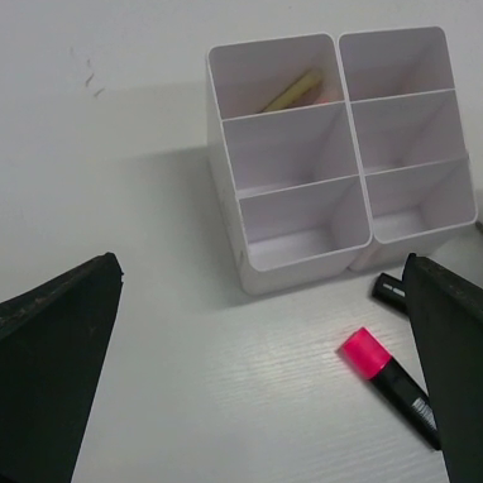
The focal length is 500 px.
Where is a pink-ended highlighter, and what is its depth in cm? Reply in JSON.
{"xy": [369, 357], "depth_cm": 37.9}
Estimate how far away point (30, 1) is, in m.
0.50
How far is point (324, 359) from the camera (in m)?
0.39
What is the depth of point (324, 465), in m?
0.36
